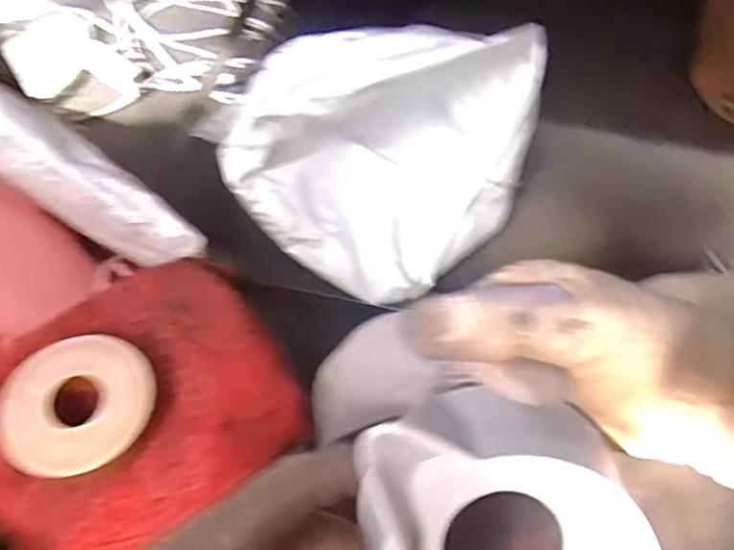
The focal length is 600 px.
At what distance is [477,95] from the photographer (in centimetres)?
81.4

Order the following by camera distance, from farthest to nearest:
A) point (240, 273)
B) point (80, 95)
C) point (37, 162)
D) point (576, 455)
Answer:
point (80, 95) → point (240, 273) → point (37, 162) → point (576, 455)

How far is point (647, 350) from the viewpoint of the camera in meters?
0.194

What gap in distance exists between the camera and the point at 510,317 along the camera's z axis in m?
0.191

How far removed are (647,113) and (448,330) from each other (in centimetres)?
139.3

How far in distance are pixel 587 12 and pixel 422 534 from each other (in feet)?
4.732

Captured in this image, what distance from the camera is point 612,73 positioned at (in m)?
1.402

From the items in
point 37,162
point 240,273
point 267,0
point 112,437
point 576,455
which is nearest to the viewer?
point 576,455

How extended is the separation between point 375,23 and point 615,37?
54.5cm

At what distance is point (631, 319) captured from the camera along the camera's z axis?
19.6 centimetres

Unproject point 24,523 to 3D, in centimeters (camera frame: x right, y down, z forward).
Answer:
(-23.1, 16.8, 40.4)

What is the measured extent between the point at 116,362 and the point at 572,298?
0.350 m

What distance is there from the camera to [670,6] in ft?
3.996

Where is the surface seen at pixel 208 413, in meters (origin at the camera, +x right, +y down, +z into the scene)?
(-0.118, 0.103, 0.444)

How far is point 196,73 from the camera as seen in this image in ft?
3.874

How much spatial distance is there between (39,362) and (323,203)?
0.439 metres

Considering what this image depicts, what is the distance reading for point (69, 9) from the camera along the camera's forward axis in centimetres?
123.2

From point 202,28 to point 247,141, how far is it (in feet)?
2.325

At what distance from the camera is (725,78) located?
112.8 centimetres

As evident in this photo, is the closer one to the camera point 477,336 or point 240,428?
point 477,336

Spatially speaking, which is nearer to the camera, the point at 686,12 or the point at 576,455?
the point at 576,455

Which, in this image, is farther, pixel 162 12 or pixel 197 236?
pixel 162 12

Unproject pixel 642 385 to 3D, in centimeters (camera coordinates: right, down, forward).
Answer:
(8.9, 3.6, 19.5)
